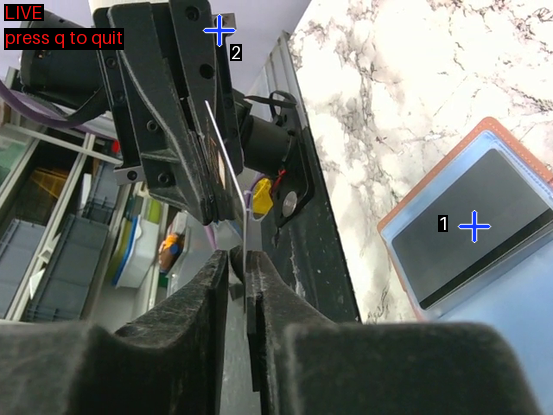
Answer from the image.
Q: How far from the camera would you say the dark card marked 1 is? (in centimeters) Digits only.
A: 20.8
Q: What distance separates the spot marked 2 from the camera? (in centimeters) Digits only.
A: 21.2
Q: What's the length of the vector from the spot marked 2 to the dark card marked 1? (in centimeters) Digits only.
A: 17.9
